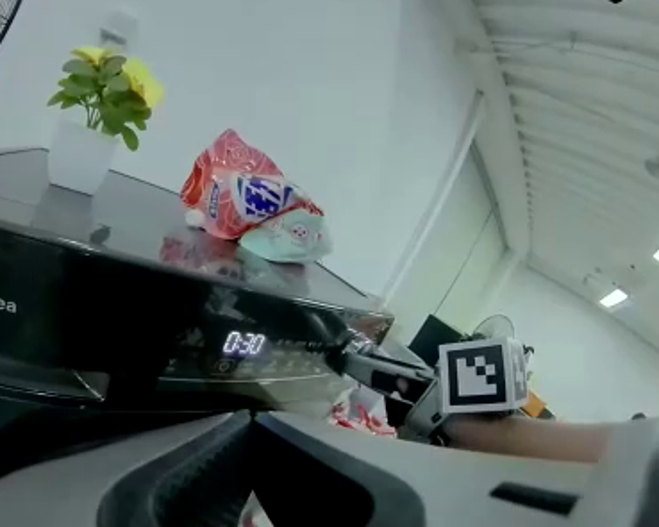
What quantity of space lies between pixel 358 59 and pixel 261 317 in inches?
50.46

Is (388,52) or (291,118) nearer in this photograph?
(291,118)

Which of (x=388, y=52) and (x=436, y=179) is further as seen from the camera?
(x=436, y=179)

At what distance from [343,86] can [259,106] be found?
416 mm

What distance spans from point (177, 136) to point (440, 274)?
2811mm

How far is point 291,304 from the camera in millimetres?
248

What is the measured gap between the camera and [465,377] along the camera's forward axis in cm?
24.0

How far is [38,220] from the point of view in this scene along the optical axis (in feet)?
0.337

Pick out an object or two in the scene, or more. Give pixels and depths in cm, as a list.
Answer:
- dial (345, 351): 34.7 cm

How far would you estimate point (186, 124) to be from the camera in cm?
73.9

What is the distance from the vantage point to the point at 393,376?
11.34 inches

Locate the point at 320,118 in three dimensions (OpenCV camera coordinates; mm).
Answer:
(-13, -598, 1073)

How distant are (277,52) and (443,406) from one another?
1105 millimetres

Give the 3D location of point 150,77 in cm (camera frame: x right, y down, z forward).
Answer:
(-17.1, -20.3, 21.1)

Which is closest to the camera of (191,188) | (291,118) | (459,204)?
(191,188)

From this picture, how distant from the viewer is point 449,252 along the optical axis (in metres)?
2.882

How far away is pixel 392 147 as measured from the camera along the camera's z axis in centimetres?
143.6

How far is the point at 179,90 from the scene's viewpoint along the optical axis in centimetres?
68.0
